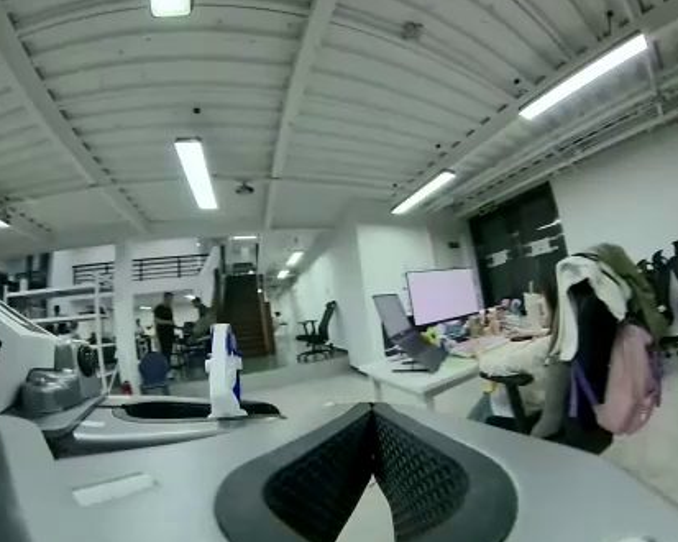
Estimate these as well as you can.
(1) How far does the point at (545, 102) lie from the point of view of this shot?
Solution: Estimated at 1241 millimetres.
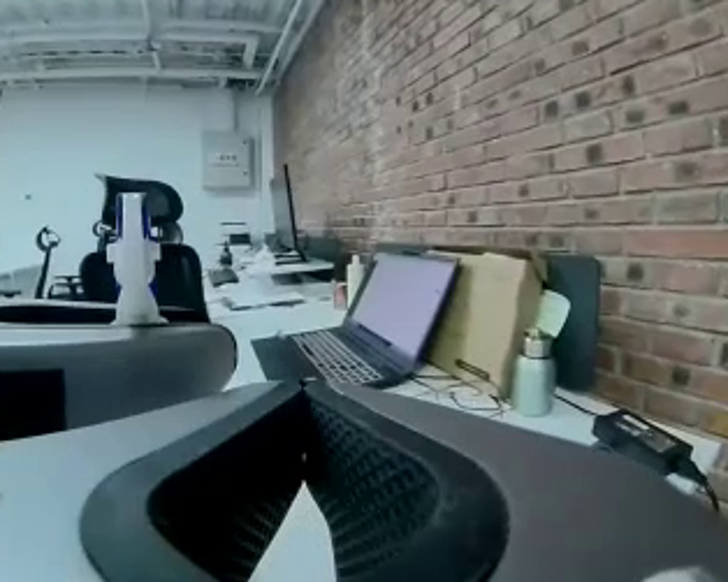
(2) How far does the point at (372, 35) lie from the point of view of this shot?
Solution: Estimated at 1212 millimetres.
